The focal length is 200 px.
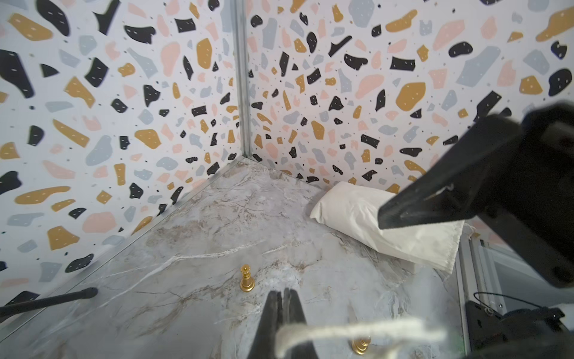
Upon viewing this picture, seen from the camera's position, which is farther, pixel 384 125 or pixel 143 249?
pixel 384 125

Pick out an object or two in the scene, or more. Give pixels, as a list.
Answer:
- drawstring (357, 334)

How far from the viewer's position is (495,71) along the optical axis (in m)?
0.405

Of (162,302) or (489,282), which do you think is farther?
(489,282)

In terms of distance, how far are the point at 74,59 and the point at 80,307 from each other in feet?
1.346

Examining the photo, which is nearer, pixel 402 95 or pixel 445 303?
pixel 445 303

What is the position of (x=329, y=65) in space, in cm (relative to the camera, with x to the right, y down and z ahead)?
(12.2, -30.3, 53.5)

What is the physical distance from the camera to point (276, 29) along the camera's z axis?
0.550m

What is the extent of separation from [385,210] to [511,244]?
0.080 m

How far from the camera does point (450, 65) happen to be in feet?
1.410

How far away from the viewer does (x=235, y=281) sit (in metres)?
0.432

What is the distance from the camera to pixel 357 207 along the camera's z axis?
493 millimetres

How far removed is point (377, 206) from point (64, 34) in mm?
647

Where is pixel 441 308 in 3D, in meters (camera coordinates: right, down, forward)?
(0.334, 0.241, 0.423)

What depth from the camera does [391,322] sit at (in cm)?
39.7

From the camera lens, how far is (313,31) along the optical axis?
0.514 meters

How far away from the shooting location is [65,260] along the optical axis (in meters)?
0.406

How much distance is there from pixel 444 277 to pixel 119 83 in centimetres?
80.7
